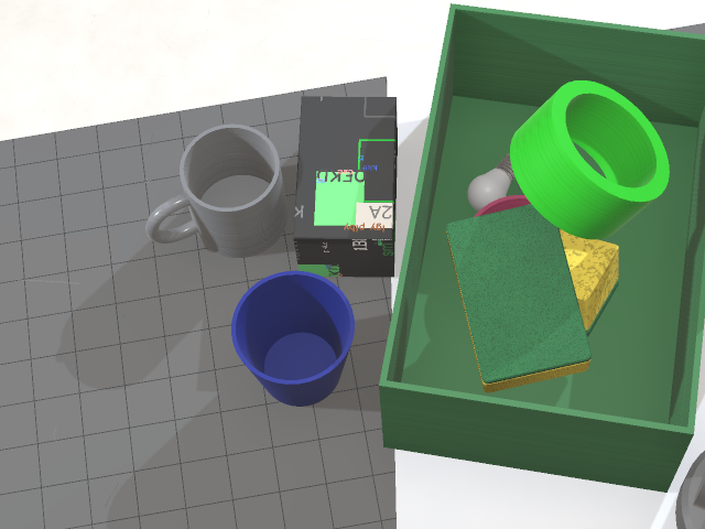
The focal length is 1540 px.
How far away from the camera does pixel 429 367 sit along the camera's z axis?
3.661ft

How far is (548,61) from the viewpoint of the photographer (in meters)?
1.15

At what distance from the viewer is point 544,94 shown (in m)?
1.19

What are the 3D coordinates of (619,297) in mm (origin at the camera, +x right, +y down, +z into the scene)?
(197, 24, 1134)

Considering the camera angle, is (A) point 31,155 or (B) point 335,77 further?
(B) point 335,77

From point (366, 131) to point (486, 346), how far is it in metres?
0.21

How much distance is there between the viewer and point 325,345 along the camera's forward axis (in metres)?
1.13

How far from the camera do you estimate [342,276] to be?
115.2cm

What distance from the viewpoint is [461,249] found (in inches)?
40.67

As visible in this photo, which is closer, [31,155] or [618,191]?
[618,191]

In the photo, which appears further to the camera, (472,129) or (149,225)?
(472,129)

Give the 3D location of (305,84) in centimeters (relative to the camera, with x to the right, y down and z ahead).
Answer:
(-6.4, -24.6, 210.2)

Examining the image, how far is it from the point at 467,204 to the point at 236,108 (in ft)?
0.67

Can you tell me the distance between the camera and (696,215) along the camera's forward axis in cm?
110.4

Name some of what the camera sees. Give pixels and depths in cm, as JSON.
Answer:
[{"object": "sponge", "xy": [518, 298], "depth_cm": 102.0}, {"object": "box", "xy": [346, 186], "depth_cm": 111.4}, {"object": "mug", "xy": [228, 182], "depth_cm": 119.0}]

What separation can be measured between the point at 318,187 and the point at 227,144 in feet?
0.28

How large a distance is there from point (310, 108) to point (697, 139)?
0.30 metres

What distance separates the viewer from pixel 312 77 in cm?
210.6
